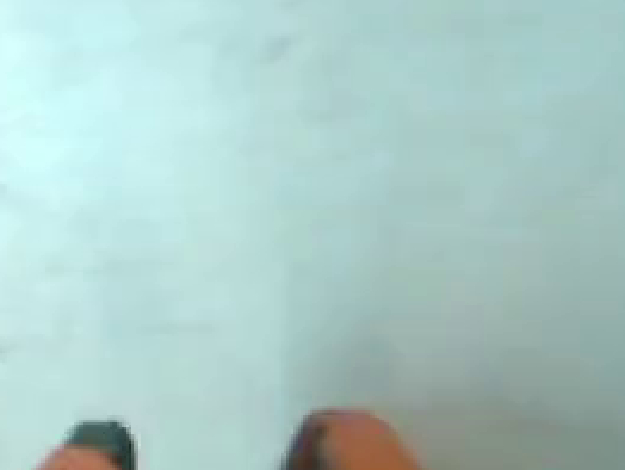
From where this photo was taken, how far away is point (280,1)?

Depth: 5.3 inches.

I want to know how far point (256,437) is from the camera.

It's roughly 6.0 inches from the lens.

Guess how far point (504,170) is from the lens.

That's 5.2 inches.

